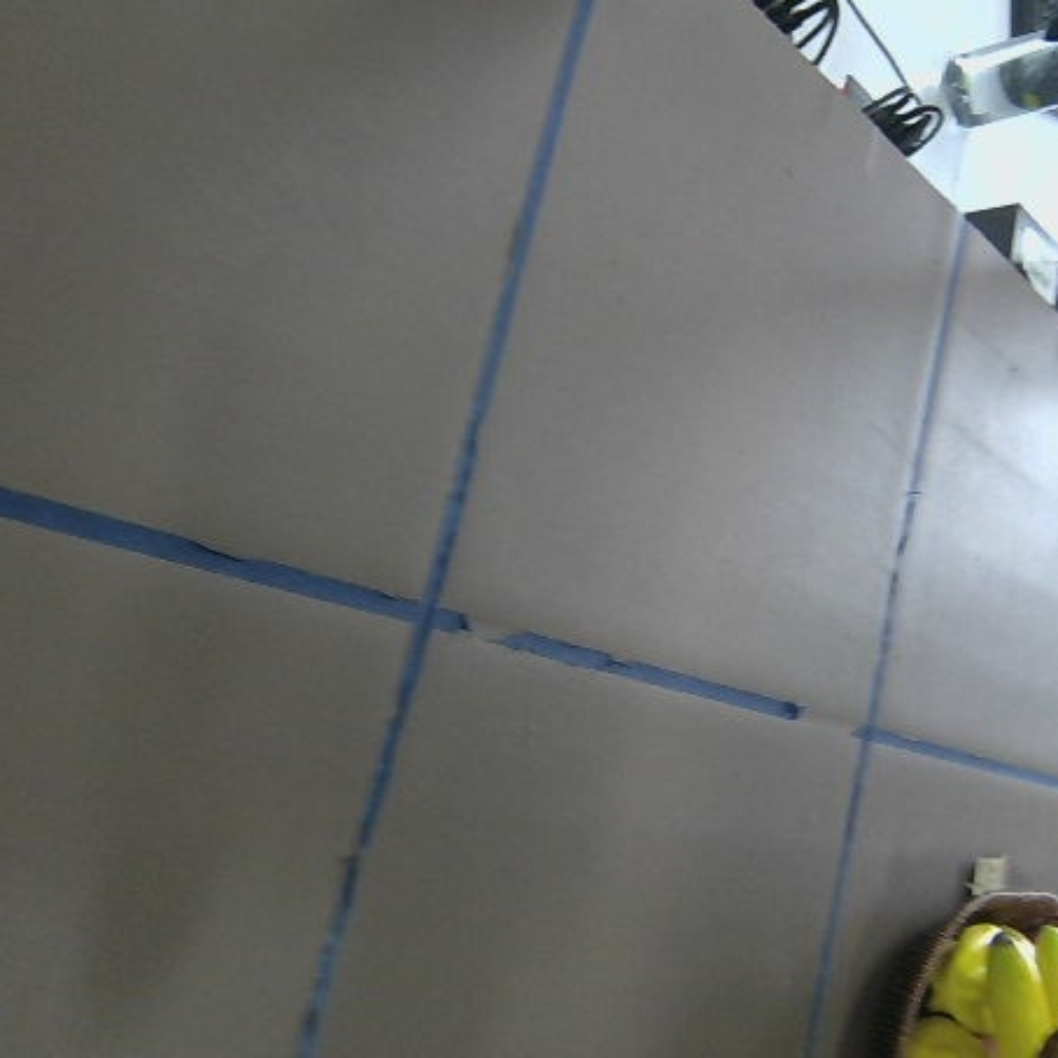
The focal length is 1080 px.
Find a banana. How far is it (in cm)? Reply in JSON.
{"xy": [1014, 986], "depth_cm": 75.2}
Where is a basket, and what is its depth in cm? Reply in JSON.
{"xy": [1024, 912], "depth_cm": 86.8}
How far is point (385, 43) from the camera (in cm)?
46.7
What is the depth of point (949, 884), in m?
0.84
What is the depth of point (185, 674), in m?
0.41
